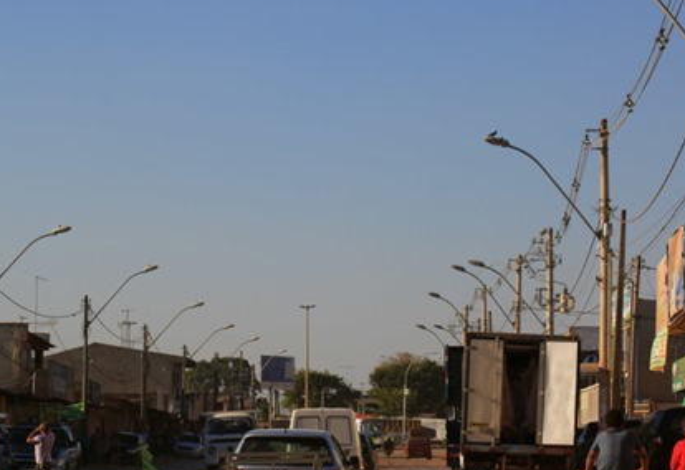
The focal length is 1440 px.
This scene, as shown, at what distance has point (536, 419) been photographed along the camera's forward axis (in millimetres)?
31194

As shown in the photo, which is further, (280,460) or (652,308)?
(652,308)

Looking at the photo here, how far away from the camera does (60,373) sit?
7920 centimetres

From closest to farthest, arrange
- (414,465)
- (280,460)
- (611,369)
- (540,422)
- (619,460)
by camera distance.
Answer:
(619,460) → (280,460) → (540,422) → (611,369) → (414,465)

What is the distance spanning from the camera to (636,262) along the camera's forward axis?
62.7 m

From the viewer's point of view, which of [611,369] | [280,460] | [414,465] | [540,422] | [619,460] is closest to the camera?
[619,460]

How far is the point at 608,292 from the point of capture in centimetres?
3782

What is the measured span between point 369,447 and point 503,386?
1124cm

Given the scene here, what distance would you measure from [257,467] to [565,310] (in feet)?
159

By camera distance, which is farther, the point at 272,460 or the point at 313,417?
the point at 313,417

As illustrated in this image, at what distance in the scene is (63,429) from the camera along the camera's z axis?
4172 cm

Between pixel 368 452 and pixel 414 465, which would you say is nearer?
pixel 368 452

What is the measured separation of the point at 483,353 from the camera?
3197 cm

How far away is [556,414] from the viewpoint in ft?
101

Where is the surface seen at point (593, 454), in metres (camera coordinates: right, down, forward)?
(2.75, 2.41, 15.80)

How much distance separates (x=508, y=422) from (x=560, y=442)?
1.81 metres

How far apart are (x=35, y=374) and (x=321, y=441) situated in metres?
52.5

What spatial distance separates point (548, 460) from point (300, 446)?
11.3 metres

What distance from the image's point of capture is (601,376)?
37.9 meters

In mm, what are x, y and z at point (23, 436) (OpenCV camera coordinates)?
(-9120, 5757, 41256)

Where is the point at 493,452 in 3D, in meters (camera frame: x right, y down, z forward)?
(3.30, 4.74, 31.33)

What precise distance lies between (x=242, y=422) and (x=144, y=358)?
81.0 ft

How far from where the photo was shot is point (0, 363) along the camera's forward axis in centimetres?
7029
